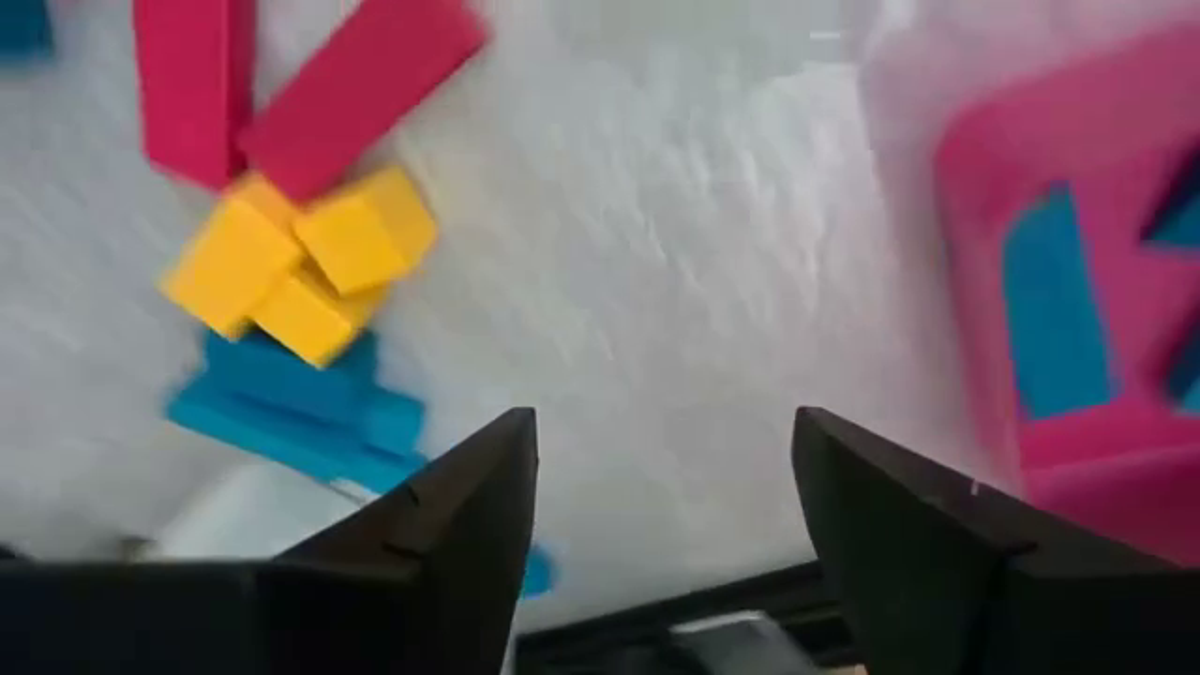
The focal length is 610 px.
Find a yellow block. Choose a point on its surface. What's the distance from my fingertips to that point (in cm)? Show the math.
Where the fingertips would meet: pixel (660, 442), depth ≈ 10.9 cm
Yellow block: pixel (368, 227), depth ≈ 19.5 cm
Forward = object depth − fingertip depth = 19.5 − 10.9 = 8.6 cm
Right of the fingertips ≈ -8.6 cm
Down from the fingertips ≈ -5.4 cm
Straight-line distance = √(forward² + right² + down²) = √(8.6² + (-8.6)² + (-5.4)²) = 13.3 cm
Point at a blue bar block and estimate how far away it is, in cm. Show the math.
Pixel: (310, 447)
Opposite edges: (178, 393), (345, 460)
Apparent size = √((345 − 178)² + (460 − 393)²) = 180 px
True size ≈ 7.2 cm
Depth = focal length × true size / apparent size = 610 × 7.2 / 180 = 24.4 cm
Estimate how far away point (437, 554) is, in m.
0.062
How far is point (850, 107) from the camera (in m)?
0.181
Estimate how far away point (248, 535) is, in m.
0.286
